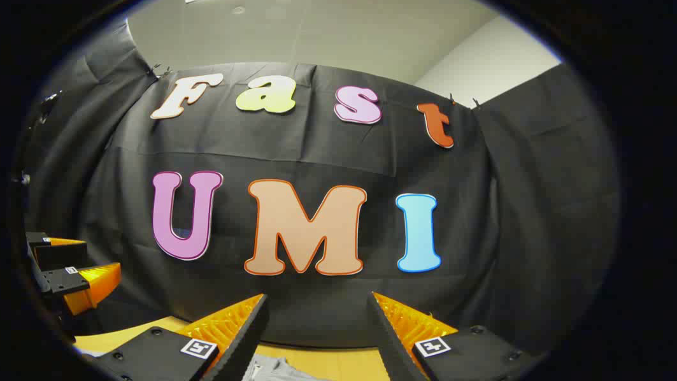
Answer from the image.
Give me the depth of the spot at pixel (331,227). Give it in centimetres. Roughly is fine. approx. 61 centimetres
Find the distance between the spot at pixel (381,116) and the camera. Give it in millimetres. approx. 821 millimetres
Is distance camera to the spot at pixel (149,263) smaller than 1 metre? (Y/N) Y
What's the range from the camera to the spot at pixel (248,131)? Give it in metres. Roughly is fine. approx. 0.64 metres
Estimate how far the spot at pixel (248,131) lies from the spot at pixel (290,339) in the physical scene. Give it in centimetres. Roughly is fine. approx. 82 centimetres
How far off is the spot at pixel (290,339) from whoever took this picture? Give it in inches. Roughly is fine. approx. 19 inches
